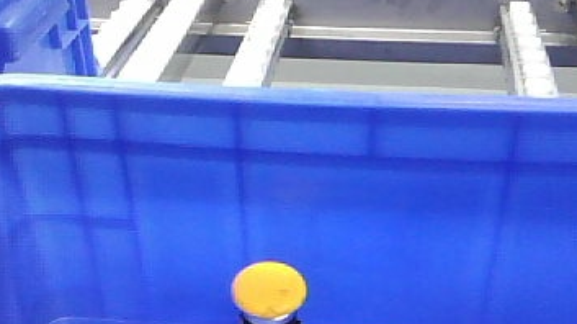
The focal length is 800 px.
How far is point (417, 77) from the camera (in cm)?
104.5
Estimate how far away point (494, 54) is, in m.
1.021
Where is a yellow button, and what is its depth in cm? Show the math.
Pixel: (268, 287)
Endpoints: (232, 290), (306, 290)
Span in pixels = 306 − 232 = 74 px
Physical span ≈ 3.8 cm
Depth = focal length × physical span / span in pixels = 800 × 3.8 / 74 = 41.1 cm
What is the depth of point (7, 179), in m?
0.441
